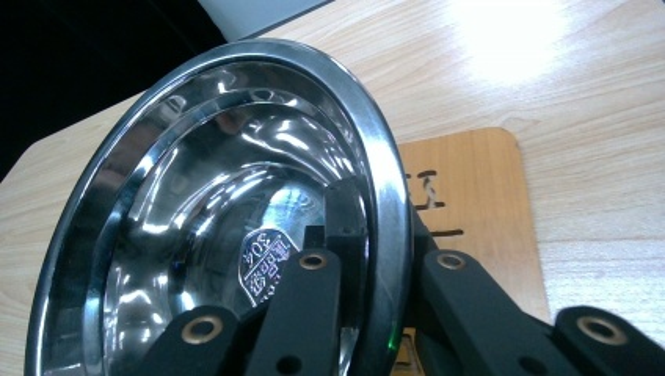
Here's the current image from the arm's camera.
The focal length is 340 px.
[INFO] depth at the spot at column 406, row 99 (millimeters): 217
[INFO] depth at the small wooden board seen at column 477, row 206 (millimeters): 156
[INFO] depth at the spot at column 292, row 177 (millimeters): 132
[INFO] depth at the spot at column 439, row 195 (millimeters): 167
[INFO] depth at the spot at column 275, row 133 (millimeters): 131
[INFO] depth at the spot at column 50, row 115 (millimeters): 1133
